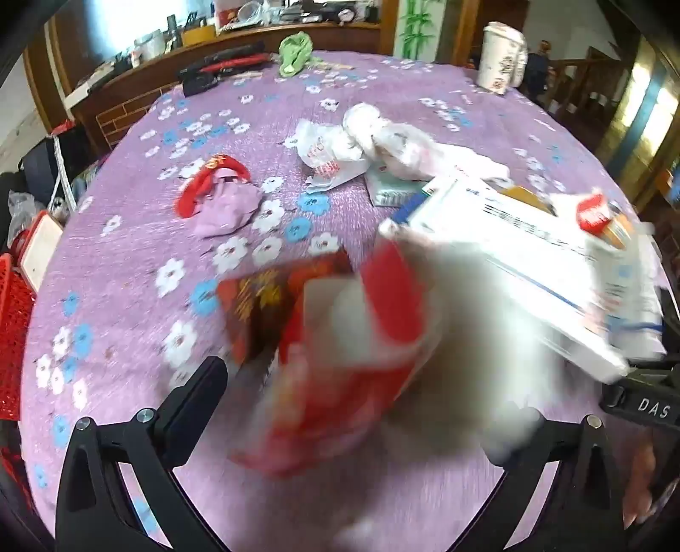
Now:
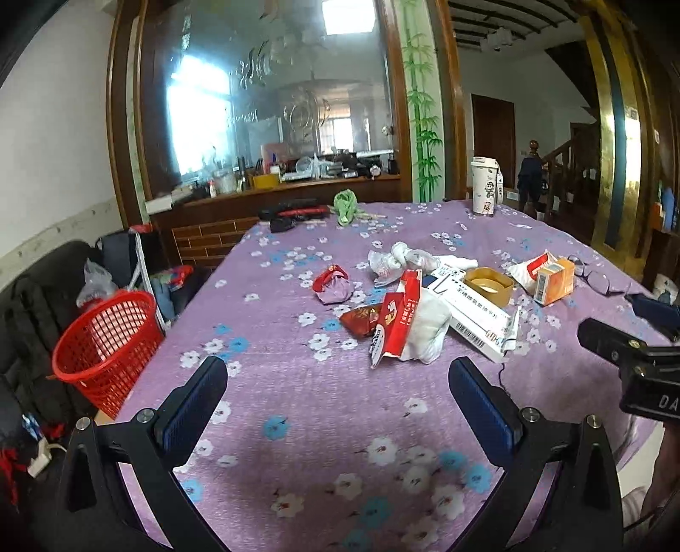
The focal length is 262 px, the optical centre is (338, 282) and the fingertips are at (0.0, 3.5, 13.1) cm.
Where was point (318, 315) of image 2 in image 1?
[189, 267]
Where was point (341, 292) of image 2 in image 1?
[226, 216]
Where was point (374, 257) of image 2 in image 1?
[307, 132]
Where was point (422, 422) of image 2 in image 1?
out of view
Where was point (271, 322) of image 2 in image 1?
[121, 285]
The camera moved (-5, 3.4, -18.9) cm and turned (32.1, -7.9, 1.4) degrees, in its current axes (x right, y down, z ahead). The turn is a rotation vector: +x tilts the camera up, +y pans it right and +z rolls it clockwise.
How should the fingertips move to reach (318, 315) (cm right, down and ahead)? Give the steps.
Match in image 1: (189, 267)
Lens distortion: noticeable, but triangulation still works here
With the camera's turn undone = (189, 267) rotated by (-32.1, 7.9, -1.4) degrees = (219, 425)
Disparity in y = 425 - 315 = 110 px
Pixels from centre = 425 - 282 = 143 px
Depth = (focal length * move down - pixels from centre * move ahead) / disparity = (262 * 3.4 - 143 * (-18.9)) / 110 = (890.8 - (-2702.7)) / 110 = 3593.5 / 110 = 32.7 cm
Right of the camera = (x - centre x) * depth / focal length = (318 - 338) * 32.7 / 262 = -2.5 cm
Down from the camera = (y - centre y) * depth / focal length = (315 - 282) * 32.7 / 262 = 4.1 cm
From the fingertips = (right, down, depth) - fingertips = (-2.5, 4.1, 32.7) - (0.0, 3.5, 13.1) = (-2.5, 0.6, 19.6) cm
Is that point where the fingertips would close? no
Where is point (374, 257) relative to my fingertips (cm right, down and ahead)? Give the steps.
Match in image 1: (307, 132)
Lens distortion: too large to triangulate
Estimated depth ~ 37.6 cm
Right of the camera = (x - centre x) * depth / focal length = (374 - 338) * 37.6 / 262 = 5.2 cm
Down from the camera = (y - centre y) * depth / focal length = (257 - 282) * 37.6 / 262 = -3.6 cm
From the fingertips = (right, down, depth) - fingertips = (5.2, -3.6, 37.6) - (0.0, 3.5, 13.1) = (5.2, -7.1, 24.5) cm
Is that point where the fingertips would close? no
